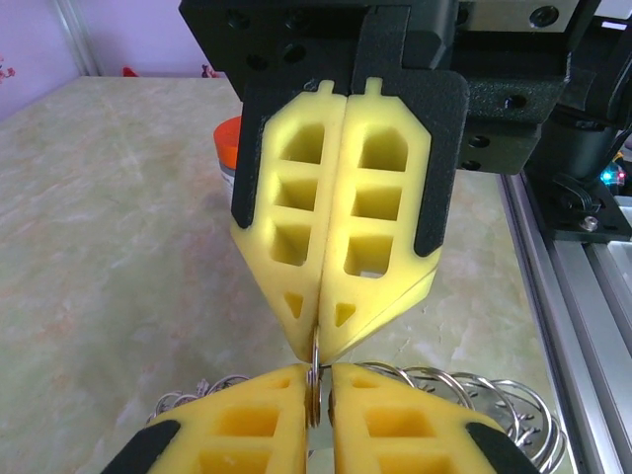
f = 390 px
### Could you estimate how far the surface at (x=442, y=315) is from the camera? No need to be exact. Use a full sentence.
In this image, the depth of the surface at (x=442, y=315) is roughly 0.28m.

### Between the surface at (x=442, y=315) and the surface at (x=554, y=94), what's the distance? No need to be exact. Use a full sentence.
The distance separating the surface at (x=442, y=315) and the surface at (x=554, y=94) is roughly 0.20m.

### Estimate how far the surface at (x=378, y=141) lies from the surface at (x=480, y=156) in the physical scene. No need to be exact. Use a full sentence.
Going straight from the surface at (x=480, y=156) to the surface at (x=378, y=141) covers 0.06m.

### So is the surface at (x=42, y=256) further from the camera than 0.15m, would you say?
Yes.

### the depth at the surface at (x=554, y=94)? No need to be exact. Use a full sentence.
The camera is separated from the surface at (x=554, y=94) by 0.10m.

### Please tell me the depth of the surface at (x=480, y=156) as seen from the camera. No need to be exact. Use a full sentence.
The estimated depth of the surface at (x=480, y=156) from the camera is 0.13m.

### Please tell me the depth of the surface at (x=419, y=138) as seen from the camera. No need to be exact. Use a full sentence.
The camera sees the surface at (x=419, y=138) at a depth of 0.08m.

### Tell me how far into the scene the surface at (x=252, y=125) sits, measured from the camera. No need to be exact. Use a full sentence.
The range from the camera to the surface at (x=252, y=125) is 0.09m.

